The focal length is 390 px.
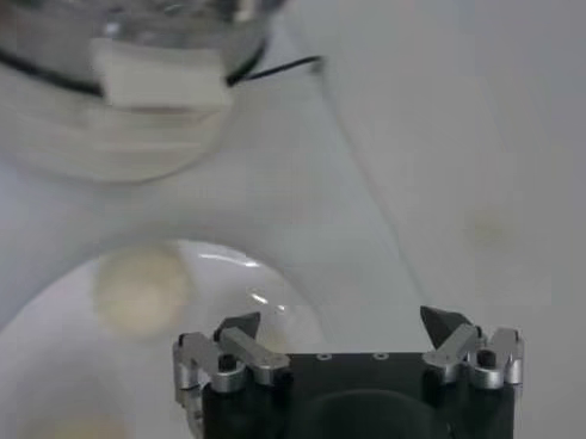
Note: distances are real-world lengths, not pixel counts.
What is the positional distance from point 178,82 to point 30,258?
22.3cm

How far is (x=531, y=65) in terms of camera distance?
0.370 m

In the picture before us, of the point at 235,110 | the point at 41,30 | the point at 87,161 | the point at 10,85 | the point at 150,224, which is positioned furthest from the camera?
the point at 235,110

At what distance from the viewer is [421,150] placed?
0.500m

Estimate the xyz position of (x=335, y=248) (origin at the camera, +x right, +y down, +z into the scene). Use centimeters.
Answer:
(5.8, 3.9, 51.9)

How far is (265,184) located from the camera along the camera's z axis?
1.690 ft

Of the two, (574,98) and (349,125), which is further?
(349,125)

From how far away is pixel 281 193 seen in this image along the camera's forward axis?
1.706 ft

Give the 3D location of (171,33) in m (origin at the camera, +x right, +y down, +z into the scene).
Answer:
(-0.080, -0.122, 0.268)

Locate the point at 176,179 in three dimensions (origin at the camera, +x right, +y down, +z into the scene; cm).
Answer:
(-13.3, -4.6, 46.6)

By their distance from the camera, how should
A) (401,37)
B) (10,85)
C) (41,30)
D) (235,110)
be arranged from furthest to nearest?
(235,110) > (401,37) > (10,85) > (41,30)

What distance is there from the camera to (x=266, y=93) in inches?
23.07

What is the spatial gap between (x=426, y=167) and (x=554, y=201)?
0.159m

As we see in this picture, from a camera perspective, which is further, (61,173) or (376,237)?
(376,237)

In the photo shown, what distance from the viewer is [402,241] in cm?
56.6

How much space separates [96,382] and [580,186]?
47.9 cm

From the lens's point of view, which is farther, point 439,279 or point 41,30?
point 439,279

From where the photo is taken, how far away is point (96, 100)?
0.292 m

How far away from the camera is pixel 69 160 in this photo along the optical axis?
15.11 inches

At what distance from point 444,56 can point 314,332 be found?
0.350 m

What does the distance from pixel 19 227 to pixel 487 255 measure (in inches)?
19.39

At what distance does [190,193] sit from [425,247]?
31.6 centimetres

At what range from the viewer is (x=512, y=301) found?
444 mm
